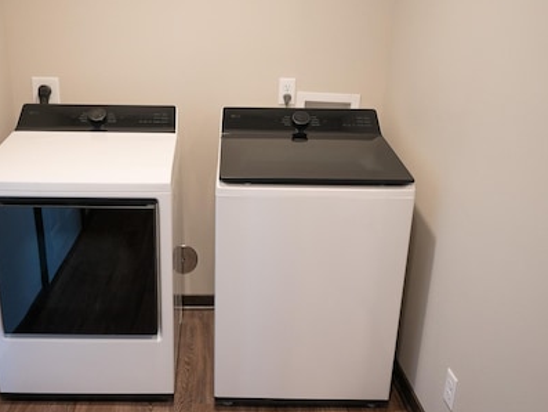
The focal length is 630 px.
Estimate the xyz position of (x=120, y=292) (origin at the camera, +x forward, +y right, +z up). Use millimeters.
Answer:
(2010, -502, -283)

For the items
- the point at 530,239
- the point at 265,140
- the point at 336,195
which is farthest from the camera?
the point at 265,140

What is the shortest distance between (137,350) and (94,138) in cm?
76

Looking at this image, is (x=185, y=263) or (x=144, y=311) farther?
(x=185, y=263)

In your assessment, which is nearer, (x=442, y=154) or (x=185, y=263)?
(x=442, y=154)

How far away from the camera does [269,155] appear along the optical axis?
2.09 m

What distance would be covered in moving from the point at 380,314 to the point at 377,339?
0.10 metres

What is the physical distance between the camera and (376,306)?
2080mm

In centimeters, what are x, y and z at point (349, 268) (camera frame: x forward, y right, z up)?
(202, 24, -20)

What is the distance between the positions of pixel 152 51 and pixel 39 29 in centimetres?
44

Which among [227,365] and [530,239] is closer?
[530,239]

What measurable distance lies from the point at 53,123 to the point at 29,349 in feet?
2.73

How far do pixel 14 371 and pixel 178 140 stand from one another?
1046 mm

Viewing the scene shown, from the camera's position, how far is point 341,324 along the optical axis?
2.10 m

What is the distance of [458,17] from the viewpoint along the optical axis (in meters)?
1.85

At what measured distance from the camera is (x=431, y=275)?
2.05 meters

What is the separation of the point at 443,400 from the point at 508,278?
57 cm

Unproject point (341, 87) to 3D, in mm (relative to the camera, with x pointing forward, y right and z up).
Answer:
(2549, 266, 470)

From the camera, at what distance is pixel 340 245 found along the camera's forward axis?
1.98 metres

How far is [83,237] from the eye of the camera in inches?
75.8

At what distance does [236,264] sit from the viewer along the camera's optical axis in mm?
1988

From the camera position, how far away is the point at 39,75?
240cm

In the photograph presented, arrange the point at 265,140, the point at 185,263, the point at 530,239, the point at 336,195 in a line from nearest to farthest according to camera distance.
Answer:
1. the point at 530,239
2. the point at 336,195
3. the point at 265,140
4. the point at 185,263
